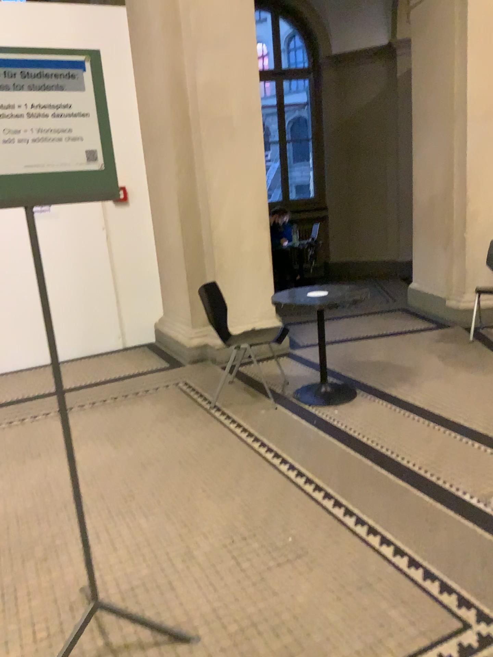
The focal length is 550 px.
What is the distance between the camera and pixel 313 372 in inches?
164

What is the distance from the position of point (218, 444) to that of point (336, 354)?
5.68 ft

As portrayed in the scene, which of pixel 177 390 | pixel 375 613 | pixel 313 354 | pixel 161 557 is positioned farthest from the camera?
pixel 313 354

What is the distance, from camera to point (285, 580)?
6.53ft

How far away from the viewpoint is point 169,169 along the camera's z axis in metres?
4.53

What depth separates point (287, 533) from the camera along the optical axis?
2262 mm

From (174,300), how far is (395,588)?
3431mm

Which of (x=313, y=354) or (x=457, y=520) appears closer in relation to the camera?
(x=457, y=520)

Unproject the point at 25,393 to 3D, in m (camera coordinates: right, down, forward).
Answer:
(-1.77, 0.57, 4.39)

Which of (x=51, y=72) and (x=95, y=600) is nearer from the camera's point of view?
(x=51, y=72)

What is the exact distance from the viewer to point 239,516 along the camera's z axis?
2.42m

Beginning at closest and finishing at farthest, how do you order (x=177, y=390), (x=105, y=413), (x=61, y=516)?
(x=61, y=516) < (x=105, y=413) < (x=177, y=390)

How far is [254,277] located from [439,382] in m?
1.79

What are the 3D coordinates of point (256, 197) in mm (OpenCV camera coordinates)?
(97, -1053, 4641)

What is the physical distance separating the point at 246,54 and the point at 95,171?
3.31 meters

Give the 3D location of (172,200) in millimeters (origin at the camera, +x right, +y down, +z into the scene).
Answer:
(-619, -1023, 4605)

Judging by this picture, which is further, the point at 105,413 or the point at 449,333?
the point at 449,333

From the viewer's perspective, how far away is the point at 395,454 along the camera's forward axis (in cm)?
283

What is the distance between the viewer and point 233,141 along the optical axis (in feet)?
14.6

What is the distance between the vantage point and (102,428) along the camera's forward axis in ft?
11.3

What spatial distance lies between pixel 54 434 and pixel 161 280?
1930 mm

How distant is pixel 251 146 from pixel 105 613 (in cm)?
365

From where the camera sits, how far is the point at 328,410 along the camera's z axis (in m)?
3.44
